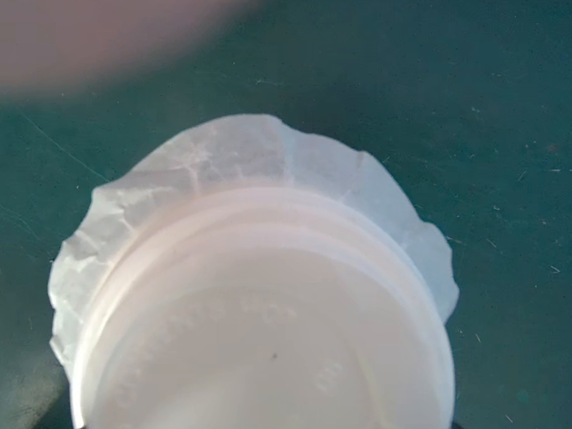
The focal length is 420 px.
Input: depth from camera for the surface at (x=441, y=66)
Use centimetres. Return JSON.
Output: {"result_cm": 27}
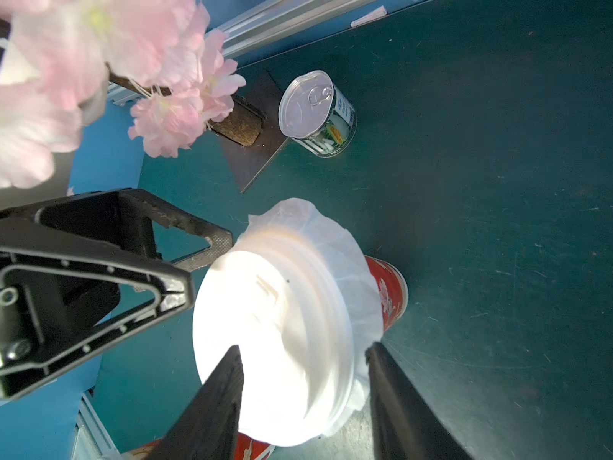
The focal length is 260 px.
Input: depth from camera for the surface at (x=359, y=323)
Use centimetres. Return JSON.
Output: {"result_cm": 12}
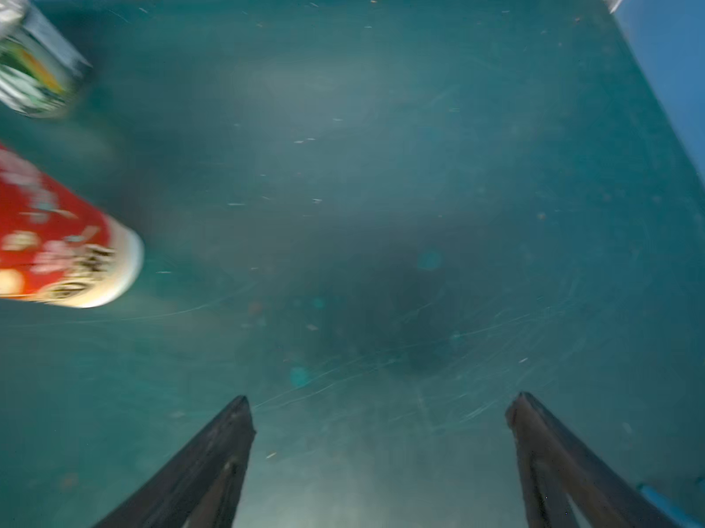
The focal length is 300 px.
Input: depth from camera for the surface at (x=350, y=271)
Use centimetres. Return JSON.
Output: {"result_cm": 23}
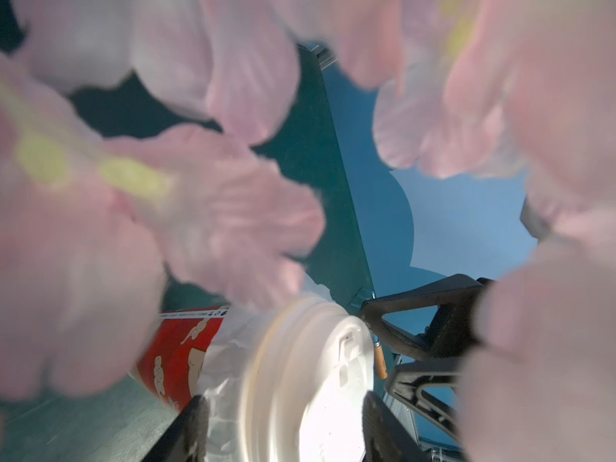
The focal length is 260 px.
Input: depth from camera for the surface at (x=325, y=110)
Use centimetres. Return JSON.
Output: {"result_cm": 51}
